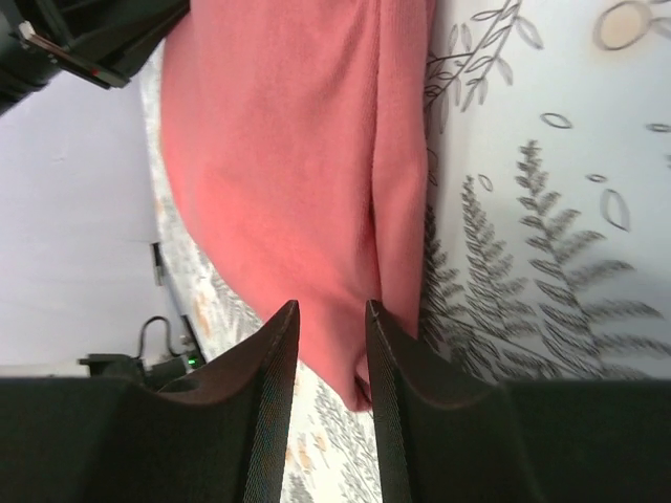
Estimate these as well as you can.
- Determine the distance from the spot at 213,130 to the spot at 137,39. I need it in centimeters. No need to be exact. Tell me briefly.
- Best guess: 11 cm.
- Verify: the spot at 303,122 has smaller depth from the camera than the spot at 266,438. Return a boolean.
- False
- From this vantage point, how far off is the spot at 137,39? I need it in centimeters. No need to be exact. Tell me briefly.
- 27 cm.
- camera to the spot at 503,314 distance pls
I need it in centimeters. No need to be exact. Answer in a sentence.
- That's 11 cm.
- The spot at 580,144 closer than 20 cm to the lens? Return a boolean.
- True
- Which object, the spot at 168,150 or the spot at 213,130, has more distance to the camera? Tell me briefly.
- Farther: the spot at 168,150
